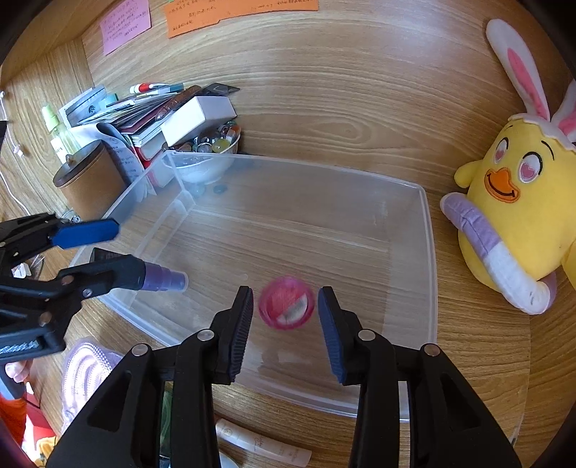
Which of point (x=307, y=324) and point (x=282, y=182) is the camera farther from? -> point (x=282, y=182)
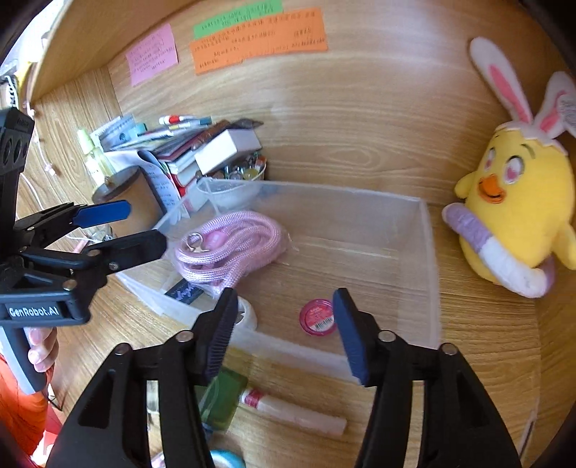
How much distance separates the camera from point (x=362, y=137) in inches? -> 10 inches
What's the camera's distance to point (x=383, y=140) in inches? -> 10 inches
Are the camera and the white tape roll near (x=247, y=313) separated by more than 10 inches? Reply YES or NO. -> NO
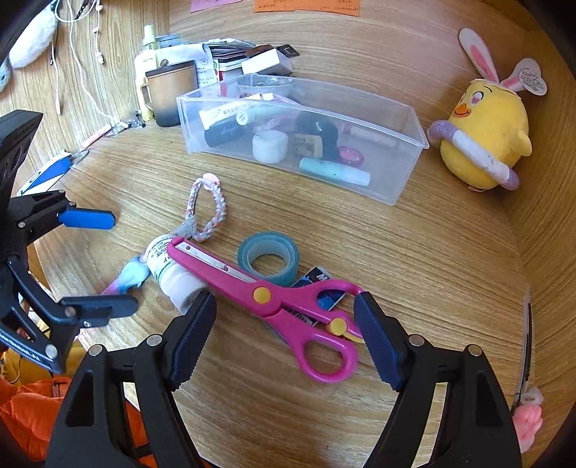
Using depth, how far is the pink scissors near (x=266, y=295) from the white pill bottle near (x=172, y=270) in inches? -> 2 inches
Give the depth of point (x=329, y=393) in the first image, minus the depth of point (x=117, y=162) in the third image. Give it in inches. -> -5 inches
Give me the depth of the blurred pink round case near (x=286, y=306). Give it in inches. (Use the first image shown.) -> 7 inches
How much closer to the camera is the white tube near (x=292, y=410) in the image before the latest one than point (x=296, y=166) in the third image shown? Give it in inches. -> 3 inches
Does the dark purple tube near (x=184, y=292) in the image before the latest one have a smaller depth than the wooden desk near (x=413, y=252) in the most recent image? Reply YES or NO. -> NO
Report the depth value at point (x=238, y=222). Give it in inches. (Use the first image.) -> 9 inches
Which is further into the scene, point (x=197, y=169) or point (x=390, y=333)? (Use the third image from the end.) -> point (x=197, y=169)
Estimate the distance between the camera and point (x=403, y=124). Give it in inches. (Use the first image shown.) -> 8 inches
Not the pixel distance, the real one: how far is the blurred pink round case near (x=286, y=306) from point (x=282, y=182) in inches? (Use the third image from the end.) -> 4 inches
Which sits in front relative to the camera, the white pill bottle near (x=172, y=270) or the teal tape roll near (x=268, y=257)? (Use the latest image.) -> the white pill bottle
